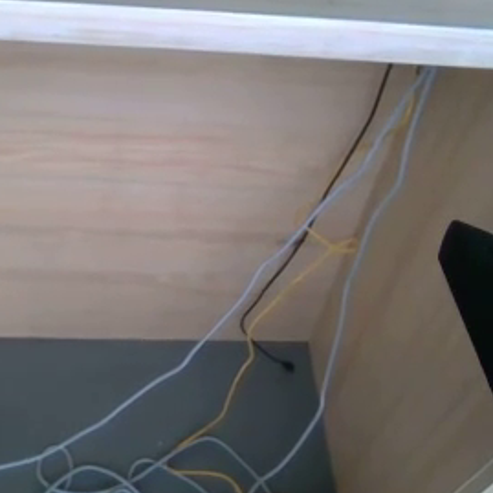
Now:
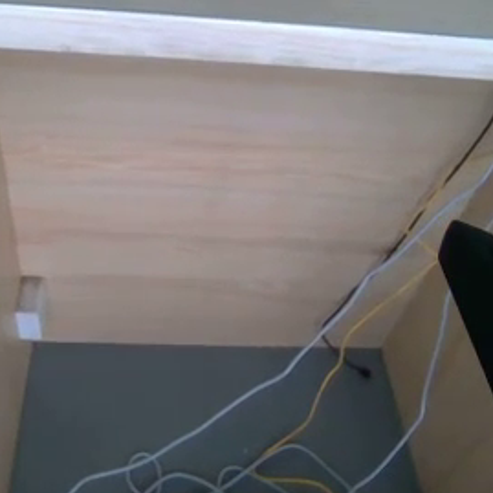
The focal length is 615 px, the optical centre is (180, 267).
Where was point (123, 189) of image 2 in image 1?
[19, 180]
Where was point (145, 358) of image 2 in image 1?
[69, 351]
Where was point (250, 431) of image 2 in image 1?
[166, 424]
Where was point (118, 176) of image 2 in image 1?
[11, 167]
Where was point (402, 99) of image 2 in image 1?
[282, 88]
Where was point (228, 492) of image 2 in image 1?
[136, 484]
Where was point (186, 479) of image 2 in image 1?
[96, 471]
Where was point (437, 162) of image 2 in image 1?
[329, 151]
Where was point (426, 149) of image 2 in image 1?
[315, 138]
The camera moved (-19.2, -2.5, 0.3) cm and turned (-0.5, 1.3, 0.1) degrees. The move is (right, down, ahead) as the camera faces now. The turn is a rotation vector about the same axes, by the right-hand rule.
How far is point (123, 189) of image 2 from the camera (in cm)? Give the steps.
Match in image 1: (19, 180)
Lens distortion: small
Without the rotation = (19, 180) rotated by (0.5, -1.3, -0.1) degrees = (4, 174)
Disparity in x = 4 - 123 = -119 px
Pixels from centre = 4 - 180 = -176 px
Depth = (focal length · move right - pixels from centre · move ahead) / disparity = (615 · (-19.2) - (-176) · 0.3) / (-119) = (-11808 - (-52.8)) / (-119) = -11755.2 / (-119) = 98.8 cm
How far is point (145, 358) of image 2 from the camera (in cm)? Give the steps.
Match in image 1: (69, 351)
Lens distortion: small
Without the rotation = (69, 351) rotated by (0.5, -1.3, -0.1) degrees = (55, 346)
Disparity in x = 55 - 145 = -90 px
Pixels from centre = 55 - 180 = -125 px
Depth = (focal length · move right - pixels from centre · move ahead) / disparity = (615 · (-19.2) - (-125) · 0.3) / (-90) = (-11808 - (-37.5)) / (-90) = -11770.5 / (-90) = 130.8 cm
